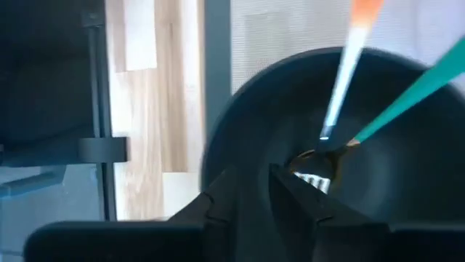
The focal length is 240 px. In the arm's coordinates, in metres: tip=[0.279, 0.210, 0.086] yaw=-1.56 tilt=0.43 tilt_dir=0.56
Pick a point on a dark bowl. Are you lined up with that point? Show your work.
Dark bowl: at (402, 185)
Where the gripper would land: (269, 157)
Error right in the picture ≈ 0.089 m
Error up in the picture ≈ -0.017 m
Picture right, in the arm's axes = (cos(yaw), sin(yaw)) = (cos(-1.56), sin(-1.56)) = (0.011, -1.000)
Picture up, in the arm's axes = (-sin(yaw), cos(yaw)) = (1.000, 0.011)
Move = error right × picture right + error up × picture up = 0.089 × (0.011, -1.000) + (-0.017) × (1.000, 0.011) = (-0.016, -0.089) m
New position = tip + move = (0.279, 0.210) + (-0.016, -0.089) = (0.263, 0.121) m
Length of the move = √((-0.016)² + (-0.089)²) = 0.090 m
Lined up (within 0.02 m)? 0.090 ≥ 0.02, so no
